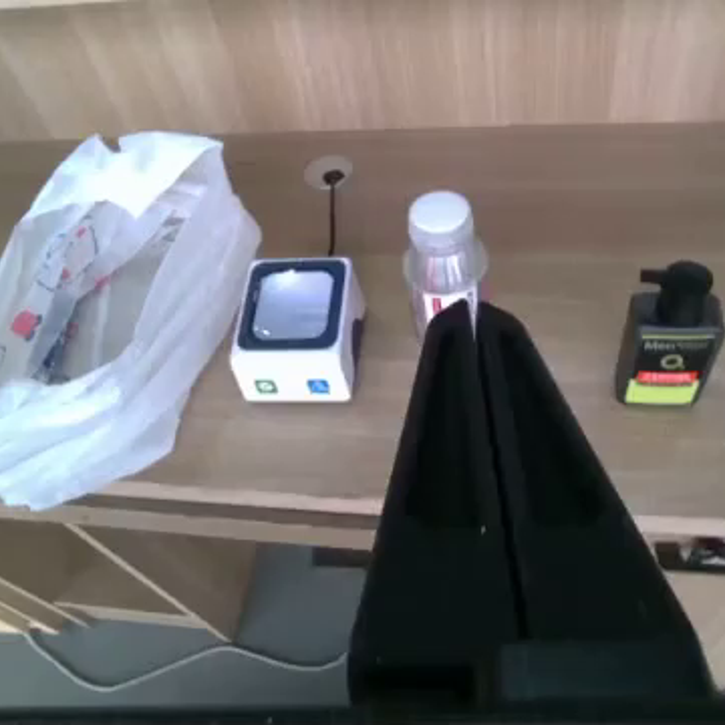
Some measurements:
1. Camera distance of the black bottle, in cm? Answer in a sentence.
The estimated depth of the black bottle from the camera is 46.2 cm.
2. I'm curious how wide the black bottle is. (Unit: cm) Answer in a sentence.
The width of the black bottle is 6.5 cm.
